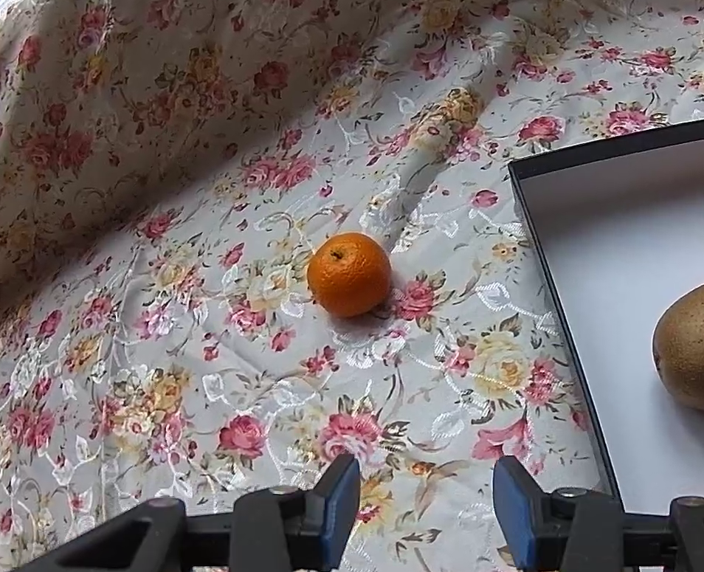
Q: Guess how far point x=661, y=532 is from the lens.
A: 7.4cm.
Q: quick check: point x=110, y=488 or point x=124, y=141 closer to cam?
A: Point x=110, y=488.
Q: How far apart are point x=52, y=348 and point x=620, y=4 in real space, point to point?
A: 49.4cm.
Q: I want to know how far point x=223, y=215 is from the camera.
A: 35.5cm.
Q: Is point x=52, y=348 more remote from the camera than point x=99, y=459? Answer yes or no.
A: Yes.
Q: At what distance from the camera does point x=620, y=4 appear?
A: 35.3cm.
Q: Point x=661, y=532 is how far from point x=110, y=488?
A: 26.7cm.
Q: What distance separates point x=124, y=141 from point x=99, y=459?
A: 22.5cm.
